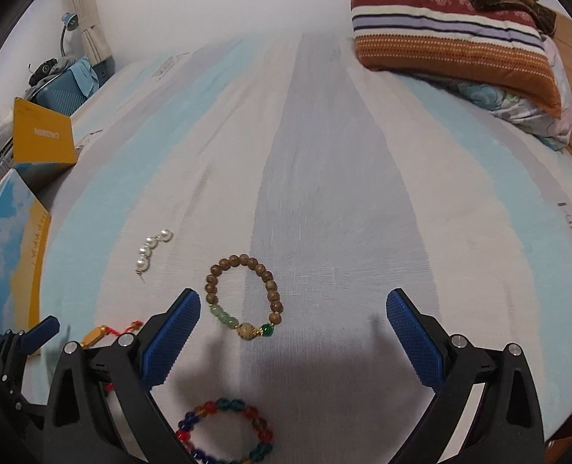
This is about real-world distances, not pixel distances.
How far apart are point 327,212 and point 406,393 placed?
0.533ft

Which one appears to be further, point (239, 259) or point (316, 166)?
point (316, 166)

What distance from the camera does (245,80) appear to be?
46.1 centimetres

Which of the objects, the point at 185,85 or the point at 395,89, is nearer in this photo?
the point at 395,89

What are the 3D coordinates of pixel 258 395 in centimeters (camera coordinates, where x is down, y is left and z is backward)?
(10.6, 1.9, -12.2)

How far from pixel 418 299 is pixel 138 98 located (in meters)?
0.814

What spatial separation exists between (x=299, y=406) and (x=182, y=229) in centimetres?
17.3

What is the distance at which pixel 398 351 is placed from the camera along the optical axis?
13.1 cm

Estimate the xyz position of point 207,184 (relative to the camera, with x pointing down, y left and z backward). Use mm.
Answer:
(-50, 84, -232)

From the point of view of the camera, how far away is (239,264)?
174 mm

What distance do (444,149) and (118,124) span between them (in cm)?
66.8

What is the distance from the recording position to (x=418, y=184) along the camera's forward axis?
0.218 meters

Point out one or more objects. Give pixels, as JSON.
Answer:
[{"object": "multicoloured bead bracelet", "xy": [226, 436]}, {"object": "wooden bead bracelet", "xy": [243, 297]}]

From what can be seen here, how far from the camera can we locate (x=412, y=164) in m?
0.239

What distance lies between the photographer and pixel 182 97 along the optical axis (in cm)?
43.7

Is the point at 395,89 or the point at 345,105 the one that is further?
the point at 395,89

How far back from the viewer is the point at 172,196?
0.741 ft

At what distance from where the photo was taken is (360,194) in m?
0.212
